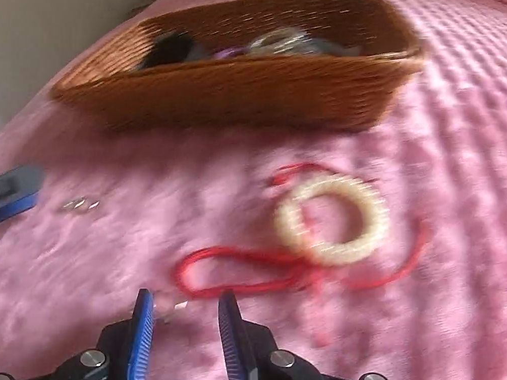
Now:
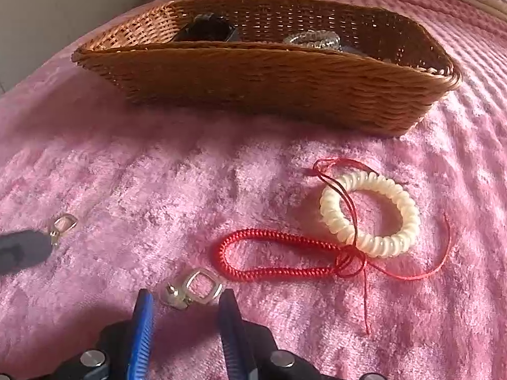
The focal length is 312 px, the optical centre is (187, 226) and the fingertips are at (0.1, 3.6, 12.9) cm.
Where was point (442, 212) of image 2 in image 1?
[415, 207]
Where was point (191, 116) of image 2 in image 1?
[163, 138]
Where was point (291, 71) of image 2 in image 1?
[245, 82]
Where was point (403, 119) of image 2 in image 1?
[371, 110]
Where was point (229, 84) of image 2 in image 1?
[192, 103]
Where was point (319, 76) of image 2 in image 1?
[272, 82]
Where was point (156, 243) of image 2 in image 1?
[128, 267]
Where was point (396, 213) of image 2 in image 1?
[358, 216]
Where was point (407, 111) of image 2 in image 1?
[372, 102]
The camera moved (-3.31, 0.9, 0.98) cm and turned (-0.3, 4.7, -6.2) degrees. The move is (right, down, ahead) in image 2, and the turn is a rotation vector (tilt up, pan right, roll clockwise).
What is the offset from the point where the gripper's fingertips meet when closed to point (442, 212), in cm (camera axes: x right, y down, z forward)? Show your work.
Match in image 1: (415, 207)
Lens distortion: too large to triangulate
Depth by eye: about 13.0 cm
Right of the camera: about 14.1 cm
Down from the camera: about -0.7 cm
From the fingertips = (right, down, depth) - fingertips = (14.1, -0.7, 13.0) - (0.1, 3.6, 12.9) = (14.0, -4.3, 0.1) cm
Between the fingers? no
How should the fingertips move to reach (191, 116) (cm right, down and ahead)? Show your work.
Match in image 1: (163, 138)
Lens distortion: small
Without the rotation = (163, 138) rotated by (0.3, -4.7, 6.2) degrees = (147, 132)
Parallax in x = 147 - 191 = -44 px
Pixels from centre = 147 - 187 = -40 px
Depth = (focal length * move right - pixels from centre * move ahead) / parallax = (312 * (-3.31) - (-40) * 0.98) / (-44) = (-1032.72 - (-39.2)) / (-44) = -993.52 / (-44) = 22.6 cm
Right of the camera: about 0.3 cm
Down from the camera: about -8.3 cm
From the fingertips = (right, down, depth) - fingertips = (0.3, -8.3, 22.6) - (0.1, 3.6, 12.9) = (0.2, -11.9, 9.7) cm
Between the fingers? no
